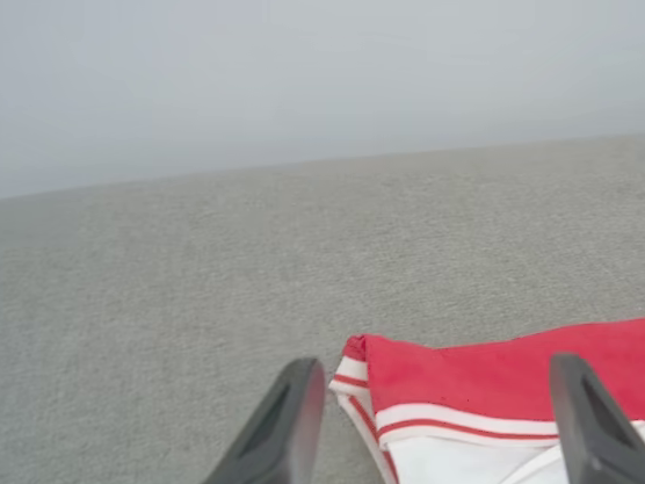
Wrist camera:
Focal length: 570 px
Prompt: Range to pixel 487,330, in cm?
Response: 31.3 cm

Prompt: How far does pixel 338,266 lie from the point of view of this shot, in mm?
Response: 370 mm

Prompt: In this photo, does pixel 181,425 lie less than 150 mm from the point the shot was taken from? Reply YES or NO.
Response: NO

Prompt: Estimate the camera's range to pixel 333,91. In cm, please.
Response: 60.8 cm

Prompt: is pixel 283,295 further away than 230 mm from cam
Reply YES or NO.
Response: YES

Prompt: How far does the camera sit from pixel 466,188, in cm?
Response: 43.0 cm

